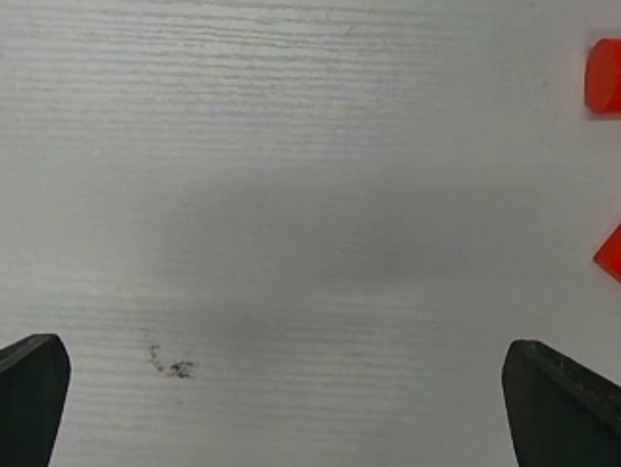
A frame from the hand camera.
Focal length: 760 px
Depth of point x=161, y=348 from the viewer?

Approx. 25.7 cm

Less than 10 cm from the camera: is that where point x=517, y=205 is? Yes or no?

No

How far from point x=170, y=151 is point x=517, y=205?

Approx. 11.8 cm

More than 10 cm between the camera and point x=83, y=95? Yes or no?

Yes

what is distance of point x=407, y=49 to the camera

Approx. 25.0 cm

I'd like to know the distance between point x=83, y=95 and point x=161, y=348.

Approx. 8.7 cm

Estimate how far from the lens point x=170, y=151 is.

Approx. 24.9 cm

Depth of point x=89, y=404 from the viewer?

Approx. 25.8 cm

